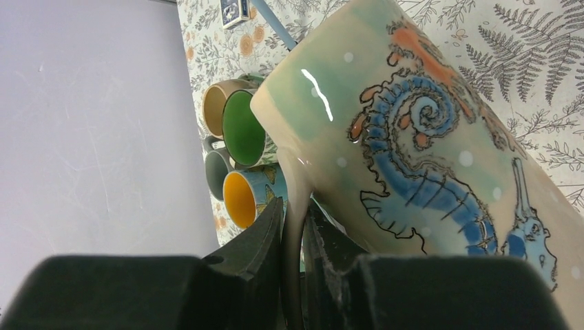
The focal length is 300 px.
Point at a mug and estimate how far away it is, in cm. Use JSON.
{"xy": [250, 146], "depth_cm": 42.0}
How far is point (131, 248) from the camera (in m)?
0.665
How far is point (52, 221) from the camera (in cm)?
57.1
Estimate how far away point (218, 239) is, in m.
0.762
